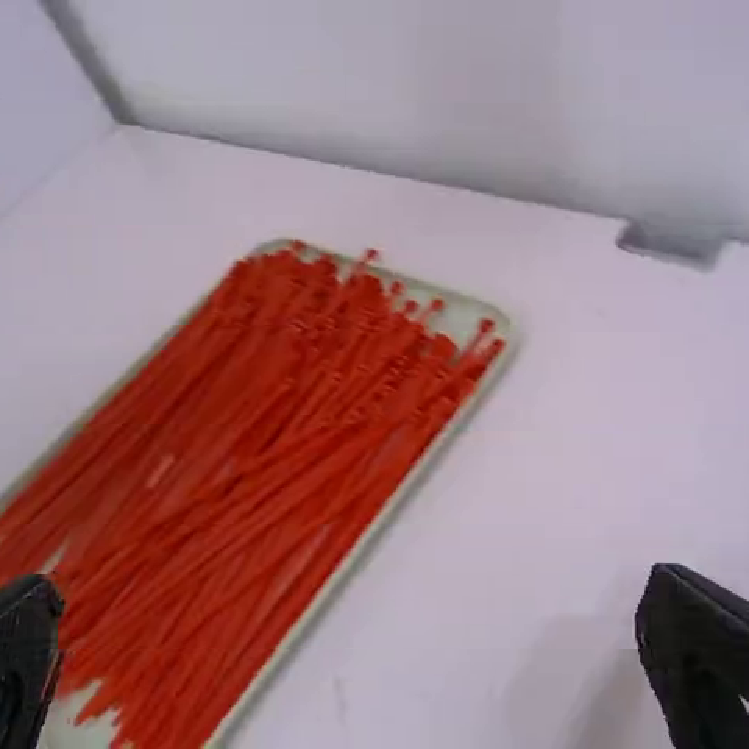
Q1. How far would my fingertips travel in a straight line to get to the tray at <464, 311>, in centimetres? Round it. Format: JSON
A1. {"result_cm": 36}

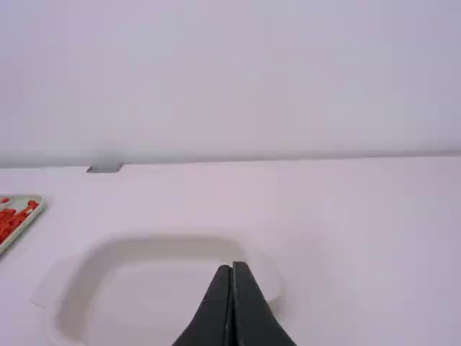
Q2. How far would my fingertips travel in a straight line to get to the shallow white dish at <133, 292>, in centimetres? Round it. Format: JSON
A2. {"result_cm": 26}

